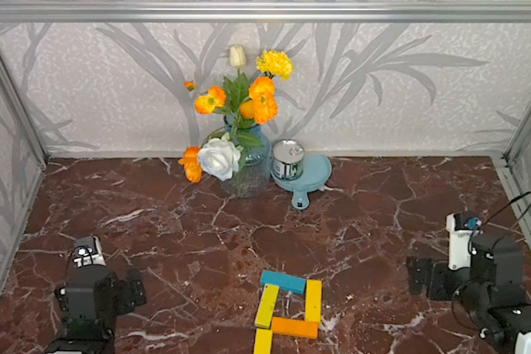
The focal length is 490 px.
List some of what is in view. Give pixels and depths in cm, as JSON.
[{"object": "yellow block", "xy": [263, 337], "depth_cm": 91.7}, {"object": "flower bouquet in vase", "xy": [236, 156], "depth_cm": 84.8}, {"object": "metal tin can", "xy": [289, 155], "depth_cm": 116.2}]
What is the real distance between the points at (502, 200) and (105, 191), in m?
0.936
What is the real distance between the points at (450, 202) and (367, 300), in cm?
34.0
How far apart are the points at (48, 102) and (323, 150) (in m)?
0.667
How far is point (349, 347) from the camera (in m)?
0.922
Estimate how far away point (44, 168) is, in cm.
124.6
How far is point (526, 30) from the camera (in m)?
1.016
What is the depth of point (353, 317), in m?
0.959
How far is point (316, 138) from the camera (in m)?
1.238
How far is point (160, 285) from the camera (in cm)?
101.0
